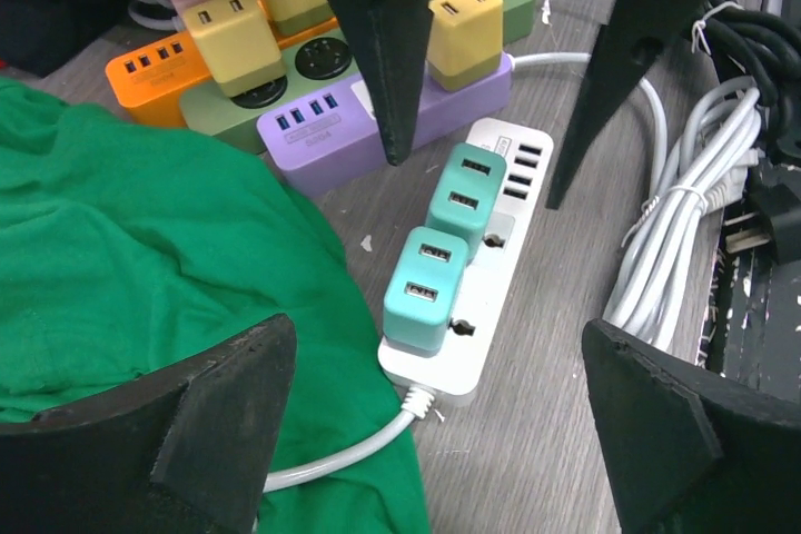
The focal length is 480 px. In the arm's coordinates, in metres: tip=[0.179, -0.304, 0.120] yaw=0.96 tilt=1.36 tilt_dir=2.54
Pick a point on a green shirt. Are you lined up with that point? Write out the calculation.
Green shirt: pixel (149, 245)
Spot straight below the gripper: (446, 388)
Error right in the image ≈ -0.150 m
Error up in the image ≈ 0.072 m
Image right, in the arm's axes = (cos(yaw), sin(yaw)) = (cos(0.96), sin(0.96)) = (0.574, 0.819)
Image up, in the arm's axes = (-sin(yaw), cos(yaw)) = (-0.819, 0.574)
Move = error right × image right + error up × image up = -0.150 × (0.574, 0.819) + 0.072 × (-0.819, 0.574) = (-0.145, -0.082) m
New position = tip + move = (0.179, -0.304) + (-0.145, -0.082) = (0.034, -0.386) m
Distance to move = √((-0.145)² + (-0.082)²) = 0.167 m
Lined up (within 0.02 m)? 0.167 ≥ 0.02, so no
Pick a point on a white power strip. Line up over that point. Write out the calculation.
White power strip: pixel (444, 373)
Spot straight below the gripper: (446, 388)
Error right in the image ≈ -0.001 m
Error up in the image ≈ 0.007 m
Image right, in the arm's axes = (cos(yaw), sin(yaw)) = (cos(0.96), sin(0.96)) = (0.574, 0.819)
Image up, in the arm's axes = (-sin(yaw), cos(yaw)) = (-0.819, 0.574)
Move = error right × image right + error up × image up = -0.001 × (0.574, 0.819) + 0.007 × (-0.819, 0.574) = (-0.006, 0.003) m
New position = tip + move = (0.179, -0.304) + (-0.006, 0.003) = (0.173, -0.301) m
Distance to move = √((-0.006)² + 0.003²) = 0.007 m
Lined up already (within 0.02 m)? 0.007 < 0.02, so yes
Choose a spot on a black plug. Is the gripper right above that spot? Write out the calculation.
Black plug: pixel (774, 225)
Spot straight below the gripper: (446, 388)
Error right in the image ≈ 0.167 m
Error up in the image ≈ 0.079 m
Image right, in the arm's axes = (cos(yaw), sin(yaw)) = (cos(0.96), sin(0.96)) = (0.574, 0.819)
Image up, in the arm's axes = (-sin(yaw), cos(yaw)) = (-0.819, 0.574)
Move = error right × image right + error up × image up = 0.167 × (0.574, 0.819) + 0.079 × (-0.819, 0.574) = (0.031, 0.182) m
New position = tip + move = (0.179, -0.304) + (0.031, 0.182) = (0.210, -0.122) m
Distance to move = √(0.031² + 0.182²) = 0.185 m
Lined up (within 0.02 m)? 0.185 ≥ 0.02, so no
